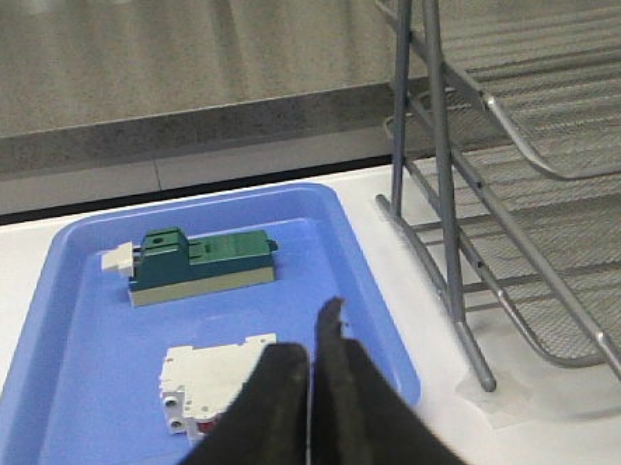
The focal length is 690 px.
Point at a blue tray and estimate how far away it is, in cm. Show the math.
Location: (77, 422)
Edge pixels: (6, 381), (371, 275)
Span in pixels = sqrt((371 - 6)^2 + (381 - 275)^2) = 380 px
Real span: about 26.7 cm
Distance = focal length * real span / span in pixels = 690 * 26.7 / 380 = 48.5 cm
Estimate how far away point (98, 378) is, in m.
0.496
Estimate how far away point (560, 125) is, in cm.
42.4
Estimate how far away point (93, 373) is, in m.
0.502
